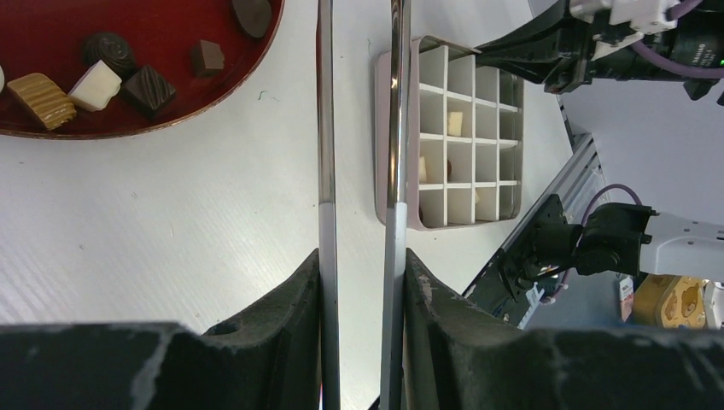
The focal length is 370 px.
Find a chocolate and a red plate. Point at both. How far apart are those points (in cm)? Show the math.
Chocolate: at (107, 47), depth ~ 22.4 cm
Red plate: at (46, 26), depth ~ 22.0 cm
Offset in the image plane ~ 3.5 cm
Depth offset = 22.4 - 22.0 = 0.4 cm
Straight-line distance = sqrt(offset in the image plane**2 + depth offset**2) = sqrt(3.5**2 + 0.4**2) = 3.5 cm
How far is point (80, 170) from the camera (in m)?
0.230
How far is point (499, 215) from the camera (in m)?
0.425
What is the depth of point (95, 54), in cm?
22.3
